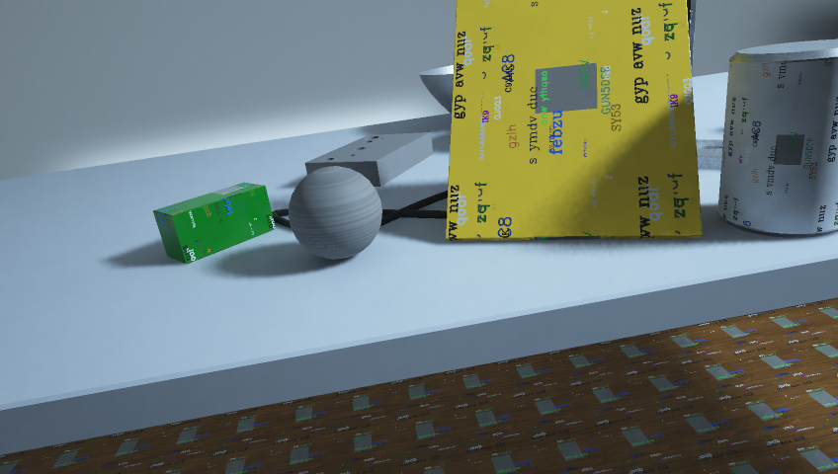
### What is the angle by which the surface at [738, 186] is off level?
90 deg

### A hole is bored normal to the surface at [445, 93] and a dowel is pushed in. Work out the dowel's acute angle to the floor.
33 deg

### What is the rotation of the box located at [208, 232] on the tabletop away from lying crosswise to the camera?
48 deg

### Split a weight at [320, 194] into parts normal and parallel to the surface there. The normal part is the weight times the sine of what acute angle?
41 deg

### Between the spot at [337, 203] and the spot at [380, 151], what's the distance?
260 mm

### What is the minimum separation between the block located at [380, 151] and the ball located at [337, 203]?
151 mm

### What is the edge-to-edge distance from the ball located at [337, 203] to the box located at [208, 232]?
75 mm

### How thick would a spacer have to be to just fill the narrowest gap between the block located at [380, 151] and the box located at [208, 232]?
119 mm

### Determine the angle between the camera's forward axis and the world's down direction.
69 deg

